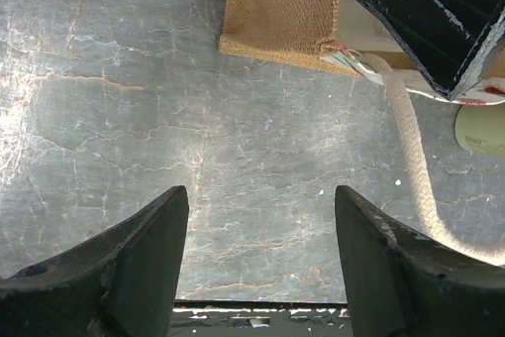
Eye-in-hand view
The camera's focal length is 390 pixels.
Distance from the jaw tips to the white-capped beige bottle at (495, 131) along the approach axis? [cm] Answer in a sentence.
Measured along the approach axis, the fingertips are short of the white-capped beige bottle at (495, 131) by 17.8 centimetres.
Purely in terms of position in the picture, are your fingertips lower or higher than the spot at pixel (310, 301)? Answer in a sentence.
In the picture, the fingertips appear higher than the spot at pixel (310, 301).
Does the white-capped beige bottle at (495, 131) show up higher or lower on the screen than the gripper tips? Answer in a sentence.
In the photo, the white-capped beige bottle at (495, 131) appears higher than the gripper tips.
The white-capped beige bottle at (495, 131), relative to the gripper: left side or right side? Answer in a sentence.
The side of the gripper that the white-capped beige bottle at (495, 131) is on is the right.
